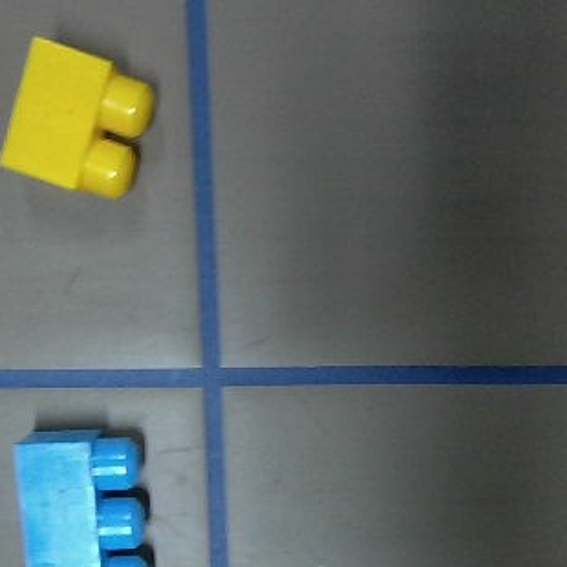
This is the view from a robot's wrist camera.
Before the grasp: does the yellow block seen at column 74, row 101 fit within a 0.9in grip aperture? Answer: No.
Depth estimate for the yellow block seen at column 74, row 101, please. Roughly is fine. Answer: 0.39m.
